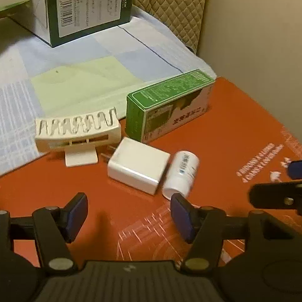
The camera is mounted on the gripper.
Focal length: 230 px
- 3D distance between the green carton seen at (x=166, y=108) and the small white bottle seen at (x=181, y=173) (millimeters): 72
- farther from lens, the green carton seen at (x=166, y=108) or the checked cloth seen at (x=72, y=80): checked cloth
- the cream slotted rack seen at (x=77, y=130) distance from lens (millimeters): 214
- camera-nearest of the white charger seen at (x=138, y=169) and the point at (x=162, y=36): white charger seen at (x=138, y=169)
- measured distance the checked cloth seen at (x=72, y=80) to the white charger seen at (x=138, y=169) (millimeters): 186
